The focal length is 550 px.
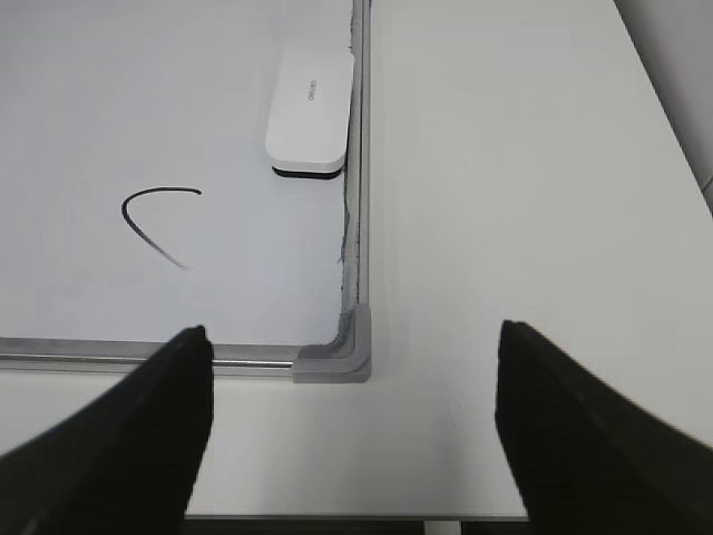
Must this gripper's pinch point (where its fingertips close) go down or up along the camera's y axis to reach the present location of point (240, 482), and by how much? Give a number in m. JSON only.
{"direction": "down", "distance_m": 0.106}

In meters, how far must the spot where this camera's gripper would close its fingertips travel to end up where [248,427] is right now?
0.23

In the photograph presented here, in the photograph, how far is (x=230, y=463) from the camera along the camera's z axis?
312mm

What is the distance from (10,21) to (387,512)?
560mm

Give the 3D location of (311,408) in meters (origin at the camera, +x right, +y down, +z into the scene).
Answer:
(-0.029, 0.097, 0.331)

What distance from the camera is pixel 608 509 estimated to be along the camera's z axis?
0.238 ft

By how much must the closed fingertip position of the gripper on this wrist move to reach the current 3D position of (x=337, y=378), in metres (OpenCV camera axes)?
(-0.012, 0.055, 0.214)

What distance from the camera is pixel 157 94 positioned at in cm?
47.9

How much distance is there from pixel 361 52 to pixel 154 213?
250mm

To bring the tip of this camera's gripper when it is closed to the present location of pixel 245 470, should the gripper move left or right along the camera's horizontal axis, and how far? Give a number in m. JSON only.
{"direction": "left", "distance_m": 0.063}

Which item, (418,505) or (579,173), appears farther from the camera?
(579,173)

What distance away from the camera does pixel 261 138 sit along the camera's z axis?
0.45 m

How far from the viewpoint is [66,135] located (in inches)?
17.68

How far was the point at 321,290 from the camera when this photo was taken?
0.37 meters

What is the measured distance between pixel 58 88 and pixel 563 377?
1.687 feet

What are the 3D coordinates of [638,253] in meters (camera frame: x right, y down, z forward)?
(0.203, 0.005, 0.399)

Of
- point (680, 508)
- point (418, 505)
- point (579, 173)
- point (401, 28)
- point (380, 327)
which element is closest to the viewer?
point (680, 508)

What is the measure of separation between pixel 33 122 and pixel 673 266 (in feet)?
1.68

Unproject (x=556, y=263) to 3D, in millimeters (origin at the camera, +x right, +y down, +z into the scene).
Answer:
(141, 12, 393)

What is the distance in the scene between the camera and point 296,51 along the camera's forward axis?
19.94 inches

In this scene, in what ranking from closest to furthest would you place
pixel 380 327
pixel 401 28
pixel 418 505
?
pixel 418 505
pixel 380 327
pixel 401 28

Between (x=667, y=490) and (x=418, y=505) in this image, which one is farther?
(x=418, y=505)

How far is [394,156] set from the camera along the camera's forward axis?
45.0 centimetres

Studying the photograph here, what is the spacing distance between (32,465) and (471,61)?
20.33 inches

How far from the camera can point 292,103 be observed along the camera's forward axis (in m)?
0.45

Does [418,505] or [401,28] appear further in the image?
[401,28]

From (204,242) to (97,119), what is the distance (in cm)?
16.5
